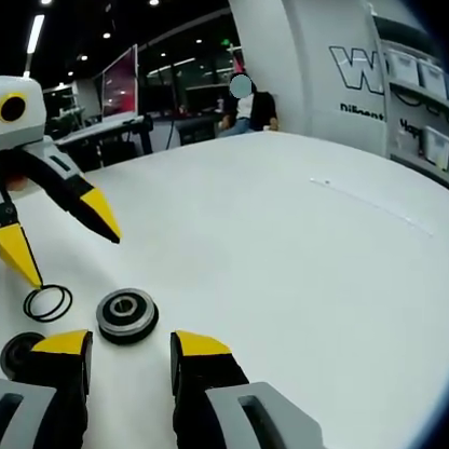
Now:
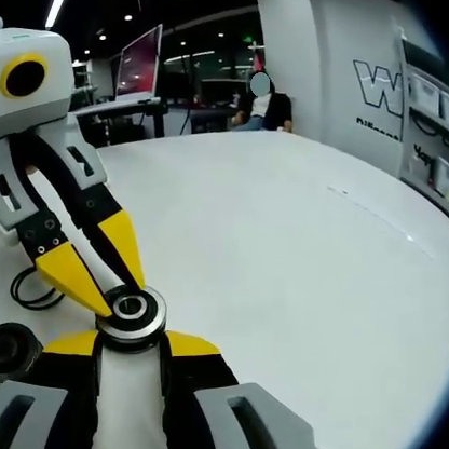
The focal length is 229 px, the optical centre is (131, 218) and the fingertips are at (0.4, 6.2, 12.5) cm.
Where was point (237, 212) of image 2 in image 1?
[220, 216]
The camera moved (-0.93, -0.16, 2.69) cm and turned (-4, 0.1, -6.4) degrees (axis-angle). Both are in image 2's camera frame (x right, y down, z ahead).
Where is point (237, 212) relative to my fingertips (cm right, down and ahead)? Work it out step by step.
Same point in image 1: (220, 216)
Lens distortion: too large to triangulate
Depth ≈ 24.6 cm
Right of the camera ≈ 12.5 cm
Down from the camera ≈ -0.8 cm
Offset = (right, down, depth) - fingertips = (12.5, -0.8, 24.6) - (0.4, 6.2, 12.5) = (12.1, -7.0, 12.1) cm
Would the fingertips close on that exact spot? no
